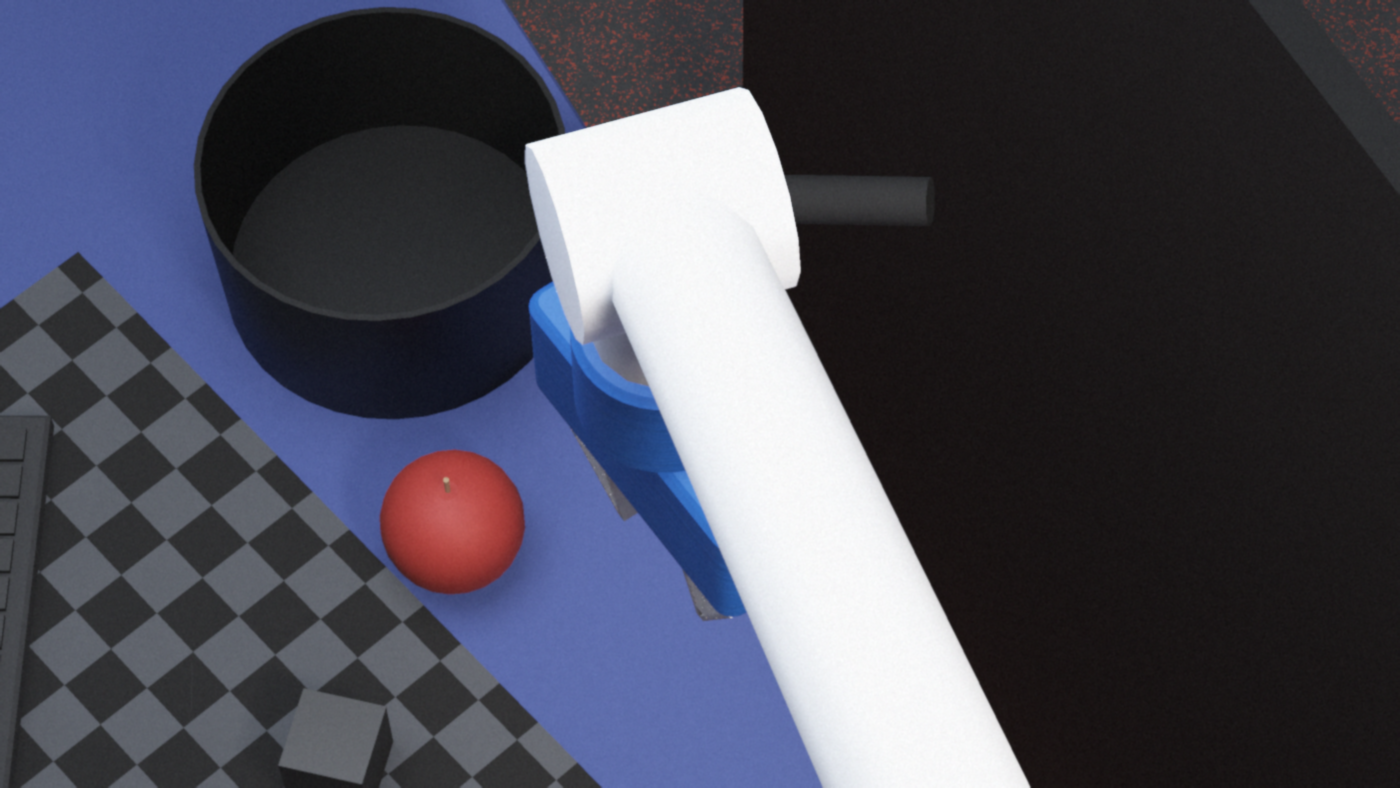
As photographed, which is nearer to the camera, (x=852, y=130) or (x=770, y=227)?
(x=770, y=227)

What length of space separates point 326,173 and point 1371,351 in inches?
19.86

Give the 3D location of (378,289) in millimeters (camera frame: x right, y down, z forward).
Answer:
(-153, -50, 1666)

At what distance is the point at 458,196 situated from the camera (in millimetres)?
1692

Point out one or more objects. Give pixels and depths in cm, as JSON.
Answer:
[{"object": "cube", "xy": [336, 743], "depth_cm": 151.4}]

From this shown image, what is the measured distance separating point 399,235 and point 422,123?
6.3 centimetres

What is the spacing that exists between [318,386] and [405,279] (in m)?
0.079

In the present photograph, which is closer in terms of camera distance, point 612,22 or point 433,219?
point 433,219

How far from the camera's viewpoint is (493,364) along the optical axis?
5.323 ft

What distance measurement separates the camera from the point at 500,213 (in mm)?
1687

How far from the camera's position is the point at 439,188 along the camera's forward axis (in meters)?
1.694

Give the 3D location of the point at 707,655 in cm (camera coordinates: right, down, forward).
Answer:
(0.3, 11.7, 157.5)

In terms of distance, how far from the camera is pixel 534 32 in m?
2.829

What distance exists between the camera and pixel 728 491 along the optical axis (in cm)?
103.0

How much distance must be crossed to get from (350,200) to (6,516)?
0.757ft

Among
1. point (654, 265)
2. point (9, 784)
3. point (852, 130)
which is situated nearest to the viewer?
point (654, 265)

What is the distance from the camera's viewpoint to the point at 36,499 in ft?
5.251

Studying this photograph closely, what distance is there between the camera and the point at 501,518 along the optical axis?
5.093 ft
